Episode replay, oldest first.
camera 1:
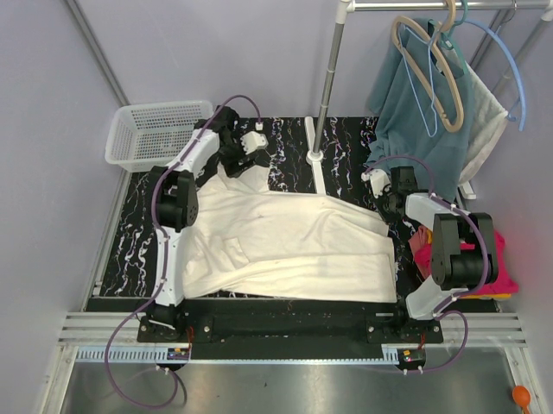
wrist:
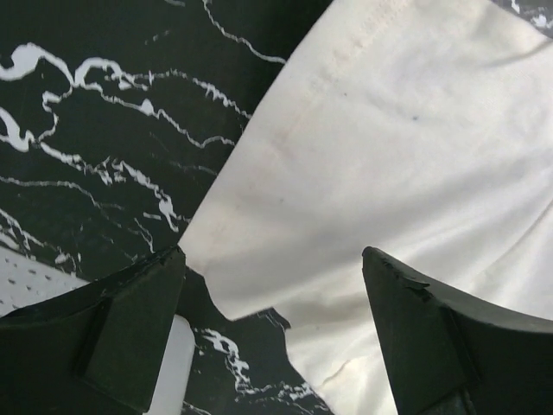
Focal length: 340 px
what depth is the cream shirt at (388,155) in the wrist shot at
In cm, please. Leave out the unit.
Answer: 15.1
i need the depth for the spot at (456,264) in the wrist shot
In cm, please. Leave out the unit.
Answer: 16.7
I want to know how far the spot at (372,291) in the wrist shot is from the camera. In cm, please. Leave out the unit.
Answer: 14.0
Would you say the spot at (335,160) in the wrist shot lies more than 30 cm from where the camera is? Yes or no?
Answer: no
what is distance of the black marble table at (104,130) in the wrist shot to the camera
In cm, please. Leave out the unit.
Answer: 18.1
